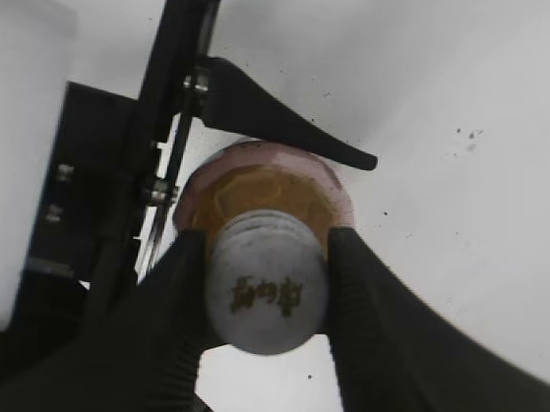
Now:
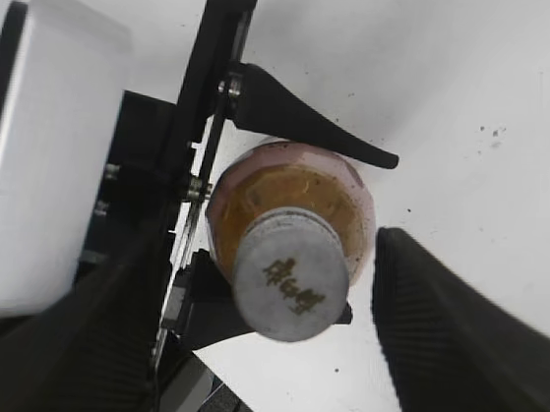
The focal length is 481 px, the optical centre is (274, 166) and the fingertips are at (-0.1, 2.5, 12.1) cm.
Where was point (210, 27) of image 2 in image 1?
[172, 17]
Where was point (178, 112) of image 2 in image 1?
[140, 109]
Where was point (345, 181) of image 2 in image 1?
[323, 183]
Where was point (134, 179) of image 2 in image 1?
[91, 181]
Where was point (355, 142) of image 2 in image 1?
[332, 142]
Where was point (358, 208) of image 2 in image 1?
[337, 212]
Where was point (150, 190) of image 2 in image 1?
[108, 193]
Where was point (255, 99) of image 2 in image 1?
[225, 96]
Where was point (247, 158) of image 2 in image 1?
[217, 159]
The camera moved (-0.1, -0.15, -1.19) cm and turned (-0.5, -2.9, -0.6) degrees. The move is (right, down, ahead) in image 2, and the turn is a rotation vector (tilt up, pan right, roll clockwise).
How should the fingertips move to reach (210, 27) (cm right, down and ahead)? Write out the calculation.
Same point in image 1: (172, 17)
Lens distortion: small
With the camera's turn undone = (172, 17) rotated by (0.5, 2.9, 0.6) degrees = (199, 13)
Disparity in y = 13 - 27 = -14 px
Pixels from centre = 13 - 166 = -153 px
Depth = (focal length * move down - pixels from centre * move ahead) / disparity = (481 * (-0.15) - (-153) * (-1.19)) / (-14) = (-72.15 - 182.07) / (-14) = -254.22 / (-14) = 18.2 cm
Right of the camera = (x - centre x) * depth / focal length = (210 - 274) * 18.2 / 481 = -2.4 cm
Down from the camera = (y - centre y) * depth / focal length = (27 - 166) * 18.2 / 481 = -5.3 cm
From the fingertips = (right, down, depth) - fingertips = (-2.4, -5.3, 18.2) - (-0.1, 2.5, 12.1) = (-2.3, -7.8, 6.1) cm
Between the fingers? no
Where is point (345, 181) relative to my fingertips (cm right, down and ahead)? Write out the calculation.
Same point in image 1: (323, 183)
Lens distortion: small
With the camera's turn undone = (323, 183) rotated by (0.5, 2.9, 0.6) degrees = (348, 180)
Disparity in x = 348 - 345 = 3 px, too small to triangulate
Estimated depth ~ 17.2 cm
Right of the camera = (x - centre x) * depth / focal length = (345 - 274) * 17.2 / 481 = 2.5 cm
Down from the camera = (y - centre y) * depth / focal length = (181 - 166) * 17.2 / 481 = 0.5 cm
From the fingertips = (right, down, depth) - fingertips = (2.5, 0.5, 17.2) - (-0.1, 2.5, 12.1) = (2.6, -2.0, 5.1) cm
Between the fingers? no
